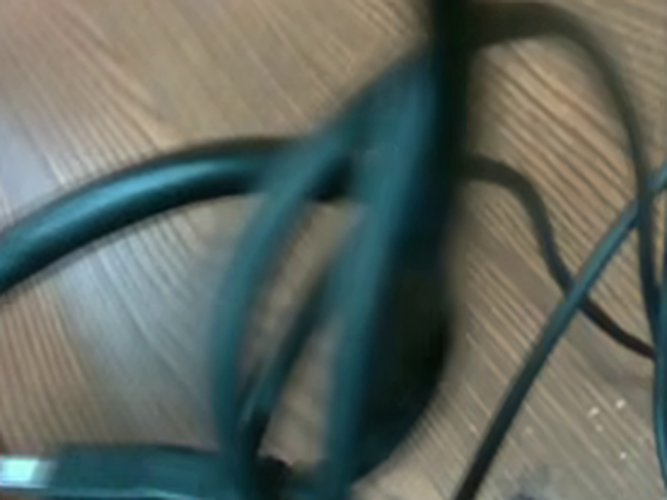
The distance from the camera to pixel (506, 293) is 331 millimeters.
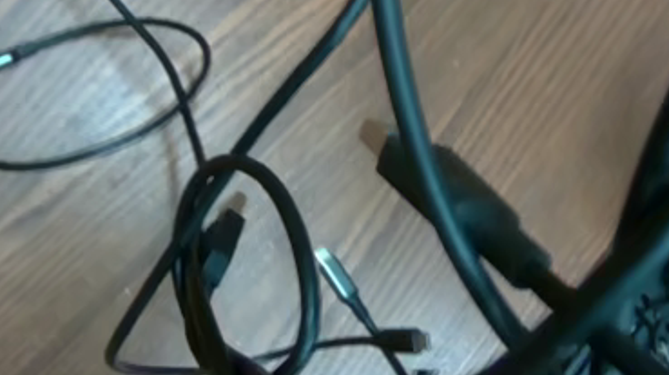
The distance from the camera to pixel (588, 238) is 493 millimeters.
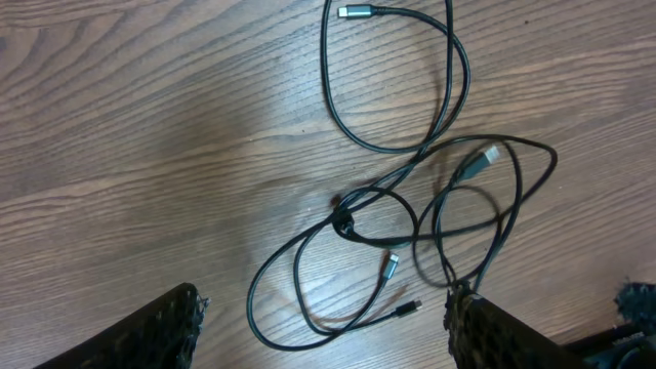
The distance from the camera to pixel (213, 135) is 298 millimeters.
